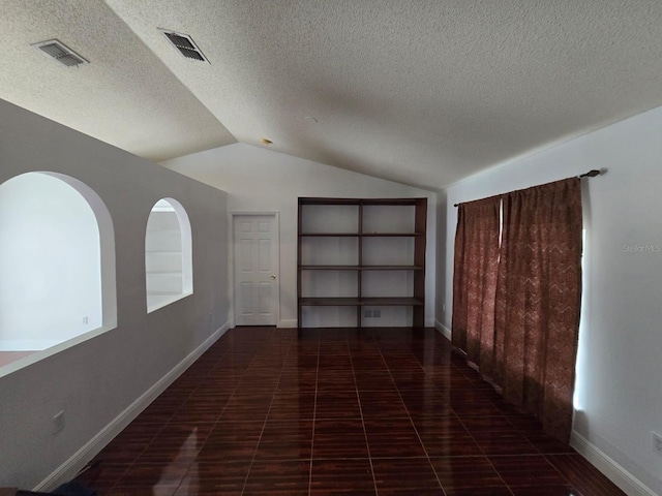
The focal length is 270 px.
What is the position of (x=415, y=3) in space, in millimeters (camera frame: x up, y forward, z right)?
(980, 1080, 338)

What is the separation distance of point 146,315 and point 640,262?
3579 millimetres

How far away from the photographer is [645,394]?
1.51 meters

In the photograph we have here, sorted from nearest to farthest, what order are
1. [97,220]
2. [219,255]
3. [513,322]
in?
[97,220]
[513,322]
[219,255]

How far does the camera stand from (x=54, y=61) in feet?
6.52

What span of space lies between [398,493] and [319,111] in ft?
9.20

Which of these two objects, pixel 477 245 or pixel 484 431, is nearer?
pixel 484 431

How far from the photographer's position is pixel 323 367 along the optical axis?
314 cm

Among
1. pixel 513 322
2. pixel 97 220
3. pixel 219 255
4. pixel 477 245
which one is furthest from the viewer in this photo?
pixel 219 255

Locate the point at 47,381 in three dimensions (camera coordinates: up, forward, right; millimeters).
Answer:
(-753, 1516, -1596)

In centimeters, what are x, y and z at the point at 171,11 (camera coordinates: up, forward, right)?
(135, 154, -91)

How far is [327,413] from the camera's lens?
2309 mm

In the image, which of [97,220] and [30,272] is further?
[30,272]

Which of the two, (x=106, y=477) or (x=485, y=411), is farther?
(x=485, y=411)

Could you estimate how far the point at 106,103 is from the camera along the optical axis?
261 centimetres

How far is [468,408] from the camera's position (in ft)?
7.88

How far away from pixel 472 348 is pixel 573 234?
5.86ft

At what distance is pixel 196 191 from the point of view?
3.33 m

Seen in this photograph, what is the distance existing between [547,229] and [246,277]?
398 centimetres

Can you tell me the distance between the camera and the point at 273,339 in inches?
159

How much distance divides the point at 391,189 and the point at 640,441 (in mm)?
3709

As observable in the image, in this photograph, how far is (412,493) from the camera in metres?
1.60

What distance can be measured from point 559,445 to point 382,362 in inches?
66.2
